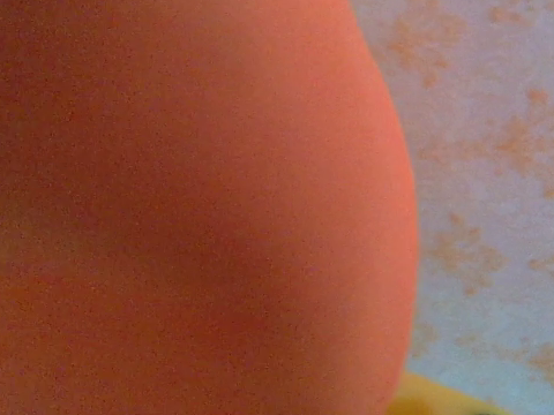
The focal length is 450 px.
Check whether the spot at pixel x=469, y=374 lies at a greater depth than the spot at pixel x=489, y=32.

Yes.

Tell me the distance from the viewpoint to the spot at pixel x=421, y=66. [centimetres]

Roughly 26 centimeters.

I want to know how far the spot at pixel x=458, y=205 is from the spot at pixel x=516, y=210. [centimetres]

Roughly 4 centimeters.

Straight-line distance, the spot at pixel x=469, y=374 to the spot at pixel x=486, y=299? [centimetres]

Roughly 7 centimeters.

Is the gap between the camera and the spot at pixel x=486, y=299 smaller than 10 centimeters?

No.

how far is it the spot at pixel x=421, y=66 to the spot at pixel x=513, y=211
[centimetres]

Roughly 10 centimeters.

